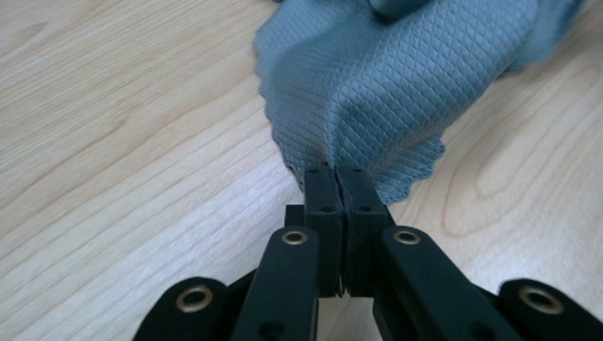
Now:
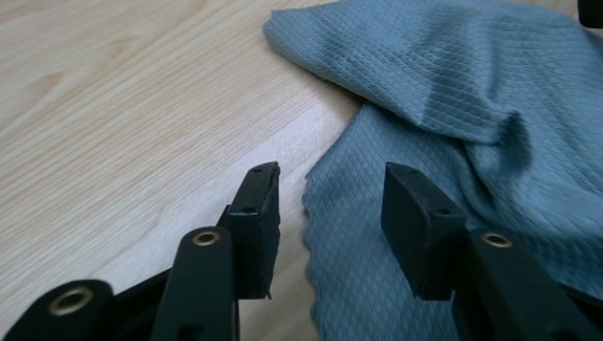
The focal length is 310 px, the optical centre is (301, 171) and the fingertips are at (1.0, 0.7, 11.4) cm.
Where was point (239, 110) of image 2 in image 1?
[200, 40]
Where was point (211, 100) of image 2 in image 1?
[176, 34]
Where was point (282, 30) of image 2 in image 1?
out of view
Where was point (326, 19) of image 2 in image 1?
out of view
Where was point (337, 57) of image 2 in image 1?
out of view
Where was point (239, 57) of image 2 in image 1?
[202, 4]
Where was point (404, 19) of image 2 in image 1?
out of view
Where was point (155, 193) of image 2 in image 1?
[125, 101]
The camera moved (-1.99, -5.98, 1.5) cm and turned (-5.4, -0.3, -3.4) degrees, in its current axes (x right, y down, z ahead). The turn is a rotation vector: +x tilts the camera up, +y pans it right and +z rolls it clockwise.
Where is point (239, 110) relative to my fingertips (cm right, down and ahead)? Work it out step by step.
Match in image 1: (200, 40)
Lens distortion: small
Without the rotation = (200, 40) rotated by (5.4, 0.3, 3.4) degrees = (206, -2)
Disparity in y = -2 - 110 = -112 px
Pixels from centre = -2 - 171 = -173 px
Depth = (focal length * move down - pixels from centre * move ahead) / disparity = (310 * (-5.98) - (-173) * 1.5) / (-112) = (-1853.8 - (-259.5)) / (-112) = -1594.3 / (-112) = 14.2 cm
Right of the camera = (x - centre x) * depth / focal length = (239 - 301) * 14.2 / 310 = -2.8 cm
Down from the camera = (y - centre y) * depth / focal length = (110 - 171) * 14.2 / 310 = -2.8 cm
From the fingertips = (right, down, depth) - fingertips = (-2.8, -2.8, 14.2) - (1.0, 0.7, 11.4) = (-3.8, -3.5, 2.8) cm
Between the fingers? no
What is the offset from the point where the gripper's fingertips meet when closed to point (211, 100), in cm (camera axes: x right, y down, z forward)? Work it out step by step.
Match in image 1: (176, 34)
Lens distortion: small
Without the rotation = (176, 34) rotated by (5.4, 0.3, 3.4) degrees = (181, -10)
Disparity in y = -10 - 100 = -110 px
Pixels from centre = -10 - 171 = -181 px
Depth = (focal length * move down - pixels from centre * move ahead) / disparity = (310 * (-5.98) - (-181) * 1.5) / (-110) = (-1853.8 - (-271.5)) / (-110) = -1582.3 / (-110) = 14.4 cm
Right of the camera = (x - centre x) * depth / focal length = (211 - 301) * 14.4 / 310 = -4.2 cm
Down from the camera = (y - centre y) * depth / focal length = (100 - 171) * 14.4 / 310 = -3.3 cm
From the fingertips = (right, down, depth) - fingertips = (-4.2, -3.3, 14.4) - (1.0, 0.7, 11.4) = (-5.2, -4.0, 3.0) cm
Between the fingers? no
